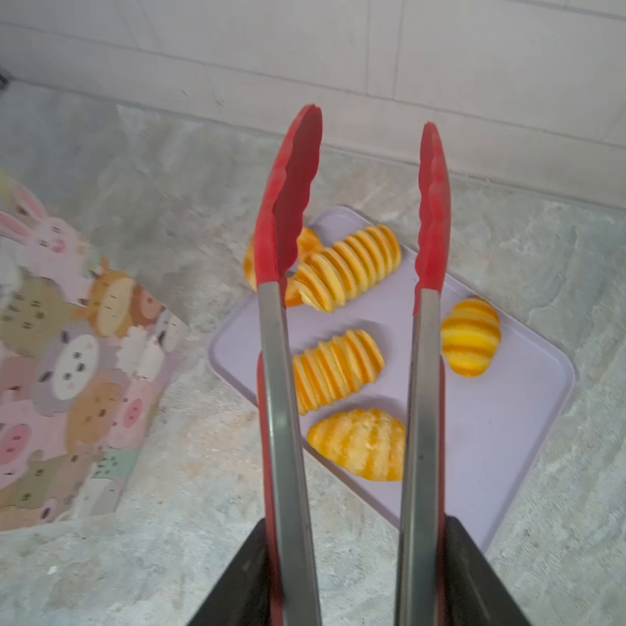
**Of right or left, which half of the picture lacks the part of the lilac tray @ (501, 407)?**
left

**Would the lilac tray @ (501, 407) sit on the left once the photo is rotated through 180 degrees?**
yes

